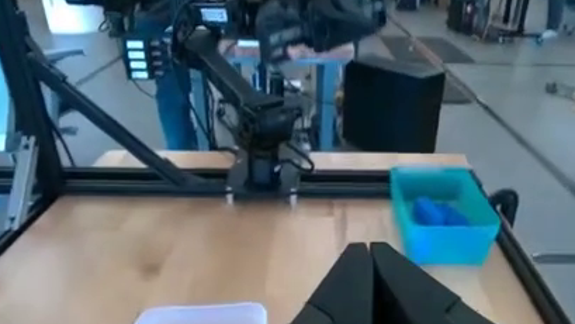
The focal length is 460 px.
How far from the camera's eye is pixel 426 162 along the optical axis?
3.008 feet

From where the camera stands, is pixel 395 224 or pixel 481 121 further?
pixel 481 121

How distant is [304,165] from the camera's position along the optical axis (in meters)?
0.84

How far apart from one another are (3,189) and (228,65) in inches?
17.18

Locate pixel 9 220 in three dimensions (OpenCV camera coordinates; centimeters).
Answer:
(-42.5, 9.1, 73.8)

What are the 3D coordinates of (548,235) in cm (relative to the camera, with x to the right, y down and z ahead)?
(122.5, 34.3, 202.0)

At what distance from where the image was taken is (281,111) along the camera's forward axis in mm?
761

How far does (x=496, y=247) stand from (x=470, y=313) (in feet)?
2.15

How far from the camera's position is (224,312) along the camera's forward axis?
472 millimetres

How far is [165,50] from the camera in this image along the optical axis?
2199 millimetres

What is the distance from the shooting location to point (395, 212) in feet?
2.38

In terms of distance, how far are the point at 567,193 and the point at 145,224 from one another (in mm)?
2399

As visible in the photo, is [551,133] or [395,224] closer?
[395,224]

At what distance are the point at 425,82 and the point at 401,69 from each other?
0.580ft

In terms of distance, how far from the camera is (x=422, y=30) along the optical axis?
5.47 m

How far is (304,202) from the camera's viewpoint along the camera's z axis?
788mm

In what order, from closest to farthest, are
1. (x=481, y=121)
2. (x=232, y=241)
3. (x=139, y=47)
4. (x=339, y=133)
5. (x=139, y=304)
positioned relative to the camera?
(x=139, y=304) → (x=232, y=241) → (x=139, y=47) → (x=339, y=133) → (x=481, y=121)

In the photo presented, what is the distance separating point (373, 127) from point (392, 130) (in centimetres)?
14.4

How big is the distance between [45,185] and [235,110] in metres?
0.35

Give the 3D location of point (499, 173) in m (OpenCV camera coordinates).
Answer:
(1.245, 0.068, 2.585)

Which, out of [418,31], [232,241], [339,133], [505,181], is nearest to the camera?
[232,241]

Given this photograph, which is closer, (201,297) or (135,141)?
(201,297)

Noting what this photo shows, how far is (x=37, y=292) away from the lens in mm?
595
